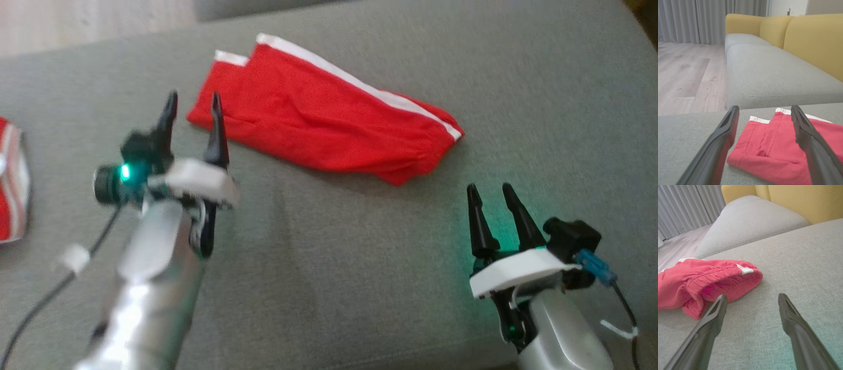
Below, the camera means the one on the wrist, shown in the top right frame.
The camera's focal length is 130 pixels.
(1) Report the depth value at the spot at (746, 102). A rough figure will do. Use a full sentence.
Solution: The distance between the camera and the spot at (746, 102) comes out to 19 inches.
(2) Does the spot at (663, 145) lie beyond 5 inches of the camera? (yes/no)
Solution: Yes
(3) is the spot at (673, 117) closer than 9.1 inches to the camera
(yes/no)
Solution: No
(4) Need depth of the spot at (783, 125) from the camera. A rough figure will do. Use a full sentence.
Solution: The spot at (783, 125) is at a depth of 10 inches.
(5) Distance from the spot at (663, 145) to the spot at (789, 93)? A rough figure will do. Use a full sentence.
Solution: The distance from the spot at (789, 93) to the spot at (663, 145) is 16 inches.
